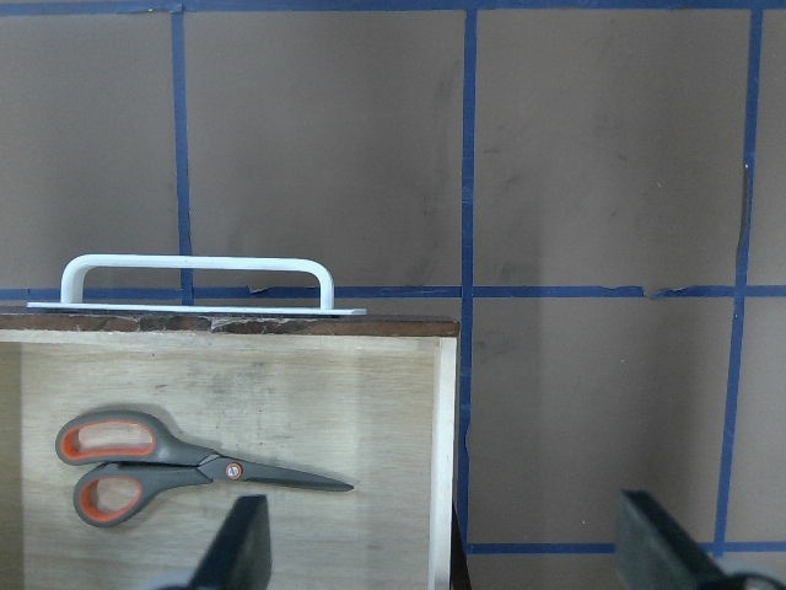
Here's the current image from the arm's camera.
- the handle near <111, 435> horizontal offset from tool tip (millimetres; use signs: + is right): -204
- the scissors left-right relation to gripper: left
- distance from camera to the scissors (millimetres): 377
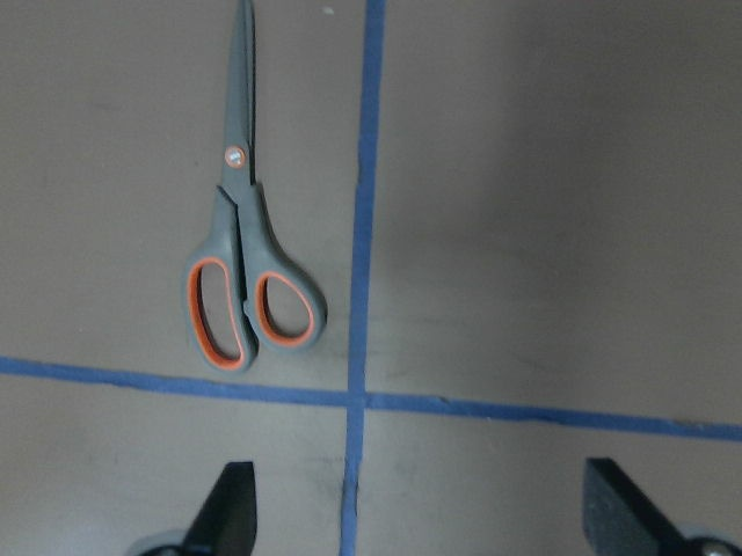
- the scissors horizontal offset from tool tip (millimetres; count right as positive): -87
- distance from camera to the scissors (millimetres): 301
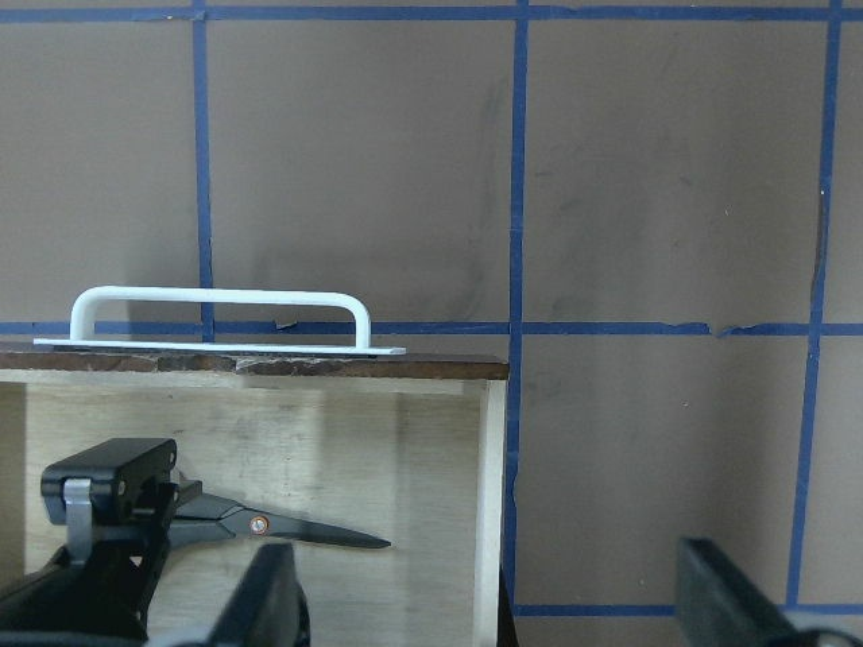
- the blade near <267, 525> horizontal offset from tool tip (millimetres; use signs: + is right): -114
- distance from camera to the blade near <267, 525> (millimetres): 379
